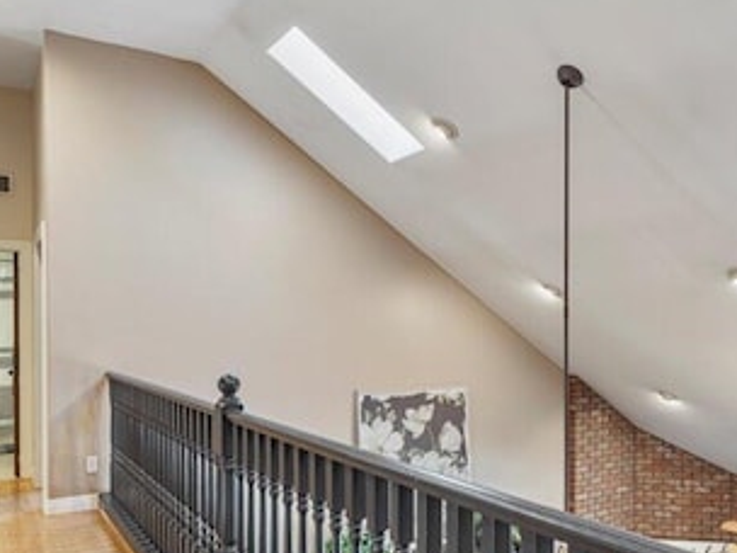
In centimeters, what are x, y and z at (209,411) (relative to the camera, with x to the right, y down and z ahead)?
(-57, 50, 277)

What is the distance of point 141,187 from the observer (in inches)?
217

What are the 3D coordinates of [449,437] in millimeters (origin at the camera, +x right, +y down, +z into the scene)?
(767, 1501, 6754)

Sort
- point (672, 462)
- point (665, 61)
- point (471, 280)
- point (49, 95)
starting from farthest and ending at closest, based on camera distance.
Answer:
1. point (672, 462)
2. point (471, 280)
3. point (49, 95)
4. point (665, 61)

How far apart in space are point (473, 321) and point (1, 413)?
4.50 meters

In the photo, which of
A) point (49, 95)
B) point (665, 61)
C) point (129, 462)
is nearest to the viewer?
point (665, 61)

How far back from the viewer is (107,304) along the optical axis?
533 cm

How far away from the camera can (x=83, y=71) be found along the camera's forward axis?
5382 mm

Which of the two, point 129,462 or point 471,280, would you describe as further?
point 471,280

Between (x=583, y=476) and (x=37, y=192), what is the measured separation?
580 centimetres

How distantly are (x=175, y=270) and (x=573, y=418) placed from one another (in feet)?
14.5

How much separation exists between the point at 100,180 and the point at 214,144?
0.88 meters

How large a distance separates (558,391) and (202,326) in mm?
3854

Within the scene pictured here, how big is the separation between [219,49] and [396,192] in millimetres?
1606

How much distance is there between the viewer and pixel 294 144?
6.10 meters

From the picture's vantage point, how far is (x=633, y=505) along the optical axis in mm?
7966

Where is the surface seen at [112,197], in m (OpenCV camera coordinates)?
(-1.74, -0.53, 5.41)

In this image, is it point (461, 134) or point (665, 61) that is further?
point (461, 134)

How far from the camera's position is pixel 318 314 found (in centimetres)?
613

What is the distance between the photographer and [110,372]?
5.20 m

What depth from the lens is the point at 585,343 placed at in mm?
6553

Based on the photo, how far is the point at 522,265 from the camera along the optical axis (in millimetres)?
5739

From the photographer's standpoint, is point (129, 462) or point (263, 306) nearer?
point (129, 462)
